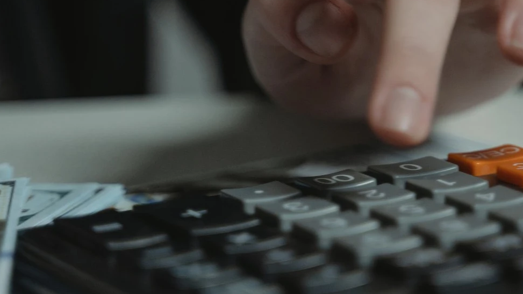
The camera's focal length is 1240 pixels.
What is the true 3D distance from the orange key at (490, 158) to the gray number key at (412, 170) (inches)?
0.8 inches
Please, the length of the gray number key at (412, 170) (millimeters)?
20 millimeters
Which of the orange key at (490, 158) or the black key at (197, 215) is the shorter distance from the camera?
the black key
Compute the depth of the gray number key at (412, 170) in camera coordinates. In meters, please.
0.280 meters
